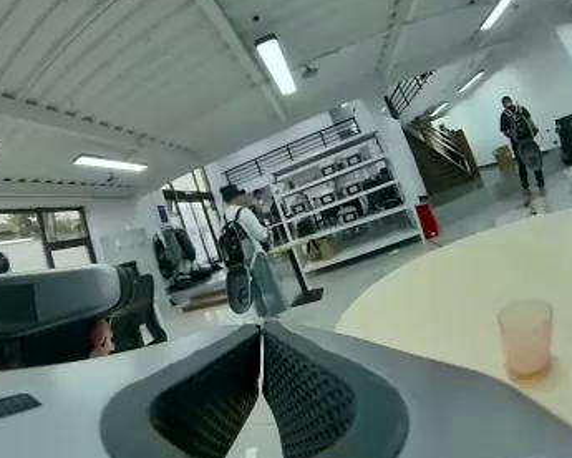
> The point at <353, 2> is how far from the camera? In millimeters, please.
approximately 2018 mm
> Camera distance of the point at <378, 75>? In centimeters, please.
approximately 385.1 cm
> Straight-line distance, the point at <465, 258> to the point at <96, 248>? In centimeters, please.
approximately 535.7 cm
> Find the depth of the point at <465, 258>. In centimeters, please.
approximately 78.1 cm
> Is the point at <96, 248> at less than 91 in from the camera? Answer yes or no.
no
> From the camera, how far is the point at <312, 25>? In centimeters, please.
approximately 224.2 cm
